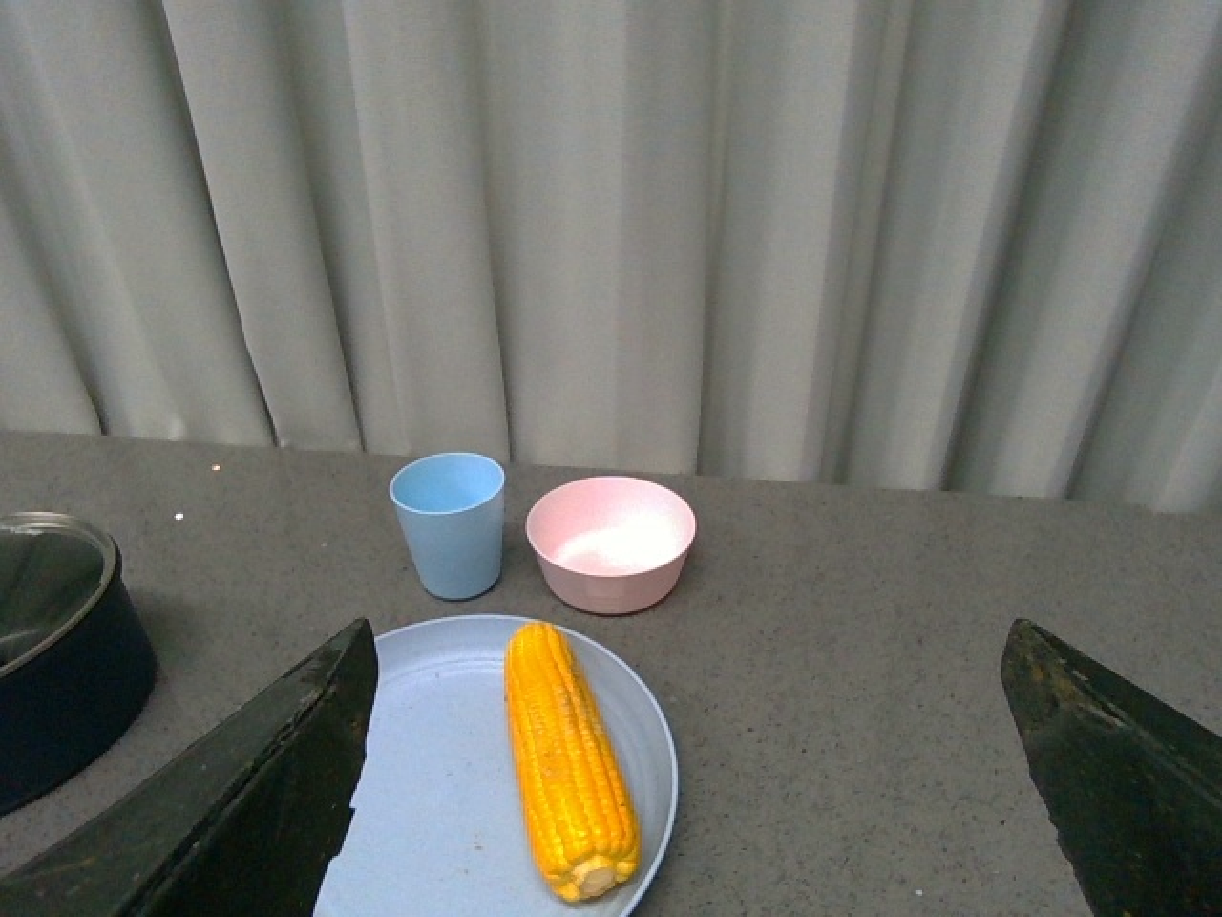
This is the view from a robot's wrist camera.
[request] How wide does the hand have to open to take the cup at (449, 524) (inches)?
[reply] 2.6
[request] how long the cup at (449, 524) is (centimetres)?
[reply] 10.3
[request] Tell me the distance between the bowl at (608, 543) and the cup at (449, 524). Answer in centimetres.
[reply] 14.2
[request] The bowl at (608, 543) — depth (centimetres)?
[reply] 58.6
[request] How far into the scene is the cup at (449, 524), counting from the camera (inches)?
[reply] 19.3
